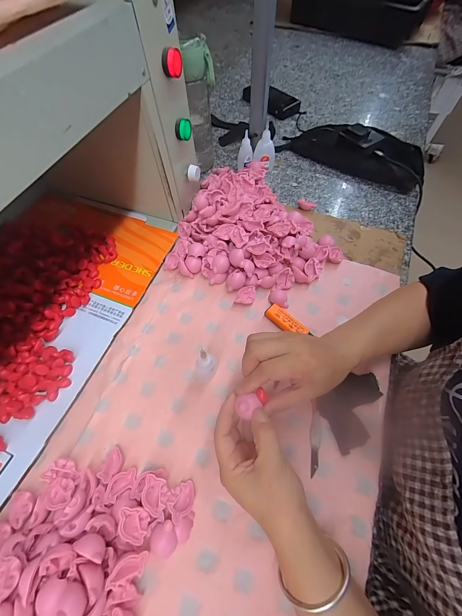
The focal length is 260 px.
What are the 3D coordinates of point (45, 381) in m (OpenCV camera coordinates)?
(-0.236, 0.093, 0.335)

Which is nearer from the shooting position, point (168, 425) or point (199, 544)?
point (199, 544)

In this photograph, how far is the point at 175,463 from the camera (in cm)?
31.0

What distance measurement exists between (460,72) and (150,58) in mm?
1537

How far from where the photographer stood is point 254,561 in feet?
0.879

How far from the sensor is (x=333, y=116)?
66.0 cm

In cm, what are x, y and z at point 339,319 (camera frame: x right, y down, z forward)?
(16.4, 1.8, 39.8)

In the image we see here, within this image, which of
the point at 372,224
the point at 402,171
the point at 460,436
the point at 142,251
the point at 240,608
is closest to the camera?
the point at 460,436

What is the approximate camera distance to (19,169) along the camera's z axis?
21.2cm

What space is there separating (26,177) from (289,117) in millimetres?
658

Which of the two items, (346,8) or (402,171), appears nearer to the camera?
(402,171)

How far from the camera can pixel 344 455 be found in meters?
0.314

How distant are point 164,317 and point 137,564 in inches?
10.77

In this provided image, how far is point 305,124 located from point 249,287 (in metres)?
0.506

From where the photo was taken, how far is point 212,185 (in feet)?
1.577

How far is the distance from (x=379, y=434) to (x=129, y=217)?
517 millimetres

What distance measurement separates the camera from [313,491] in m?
0.296

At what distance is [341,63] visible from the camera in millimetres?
754

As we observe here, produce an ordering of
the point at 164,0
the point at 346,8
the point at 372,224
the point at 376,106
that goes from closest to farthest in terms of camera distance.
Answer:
the point at 164,0, the point at 372,224, the point at 376,106, the point at 346,8

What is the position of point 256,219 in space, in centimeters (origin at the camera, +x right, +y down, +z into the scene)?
(4.1, -14.0, 41.8)

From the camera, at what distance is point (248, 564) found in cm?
26.7

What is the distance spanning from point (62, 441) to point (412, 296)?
0.475 metres

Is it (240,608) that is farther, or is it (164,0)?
(164,0)
